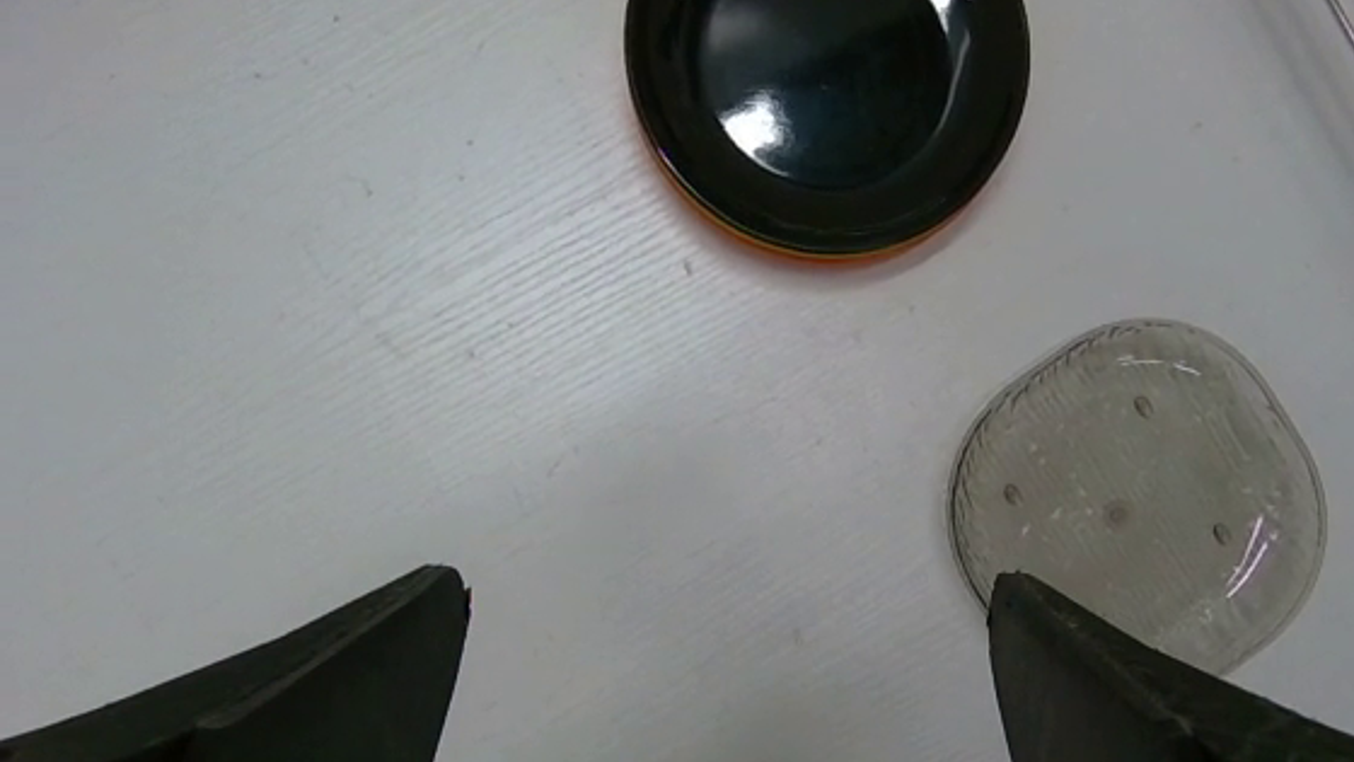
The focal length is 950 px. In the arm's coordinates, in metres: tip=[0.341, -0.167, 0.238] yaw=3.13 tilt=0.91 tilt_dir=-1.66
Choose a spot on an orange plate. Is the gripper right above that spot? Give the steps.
Orange plate: pixel (823, 247)
Going straight down, the gripper lands at: (689, 539)
Gap right in the image ≈ 0.049 m
Gap up in the image ≈ 0.109 m
Image right, in the arm's axes = (cos(yaw), sin(yaw)) = (cos(3.13), sin(3.13)) = (-1.000, 0.012)
Image up, in the arm's axes = (-sin(yaw), cos(yaw)) = (-0.012, -1.000)
Move = gap right × image right + gap up × image up = 0.049 × (-1.000, 0.012) + 0.109 × (-0.012, -1.000) = (-0.050, -0.108) m
Goal = tip + move = (0.341, -0.167) + (-0.050, -0.108) = (0.291, -0.275) m
Distance to move = √((-0.050)² + (-0.108)²) = 0.119 m
Lined up (within 0.02 m)? 0.119 ≥ 0.02, so no
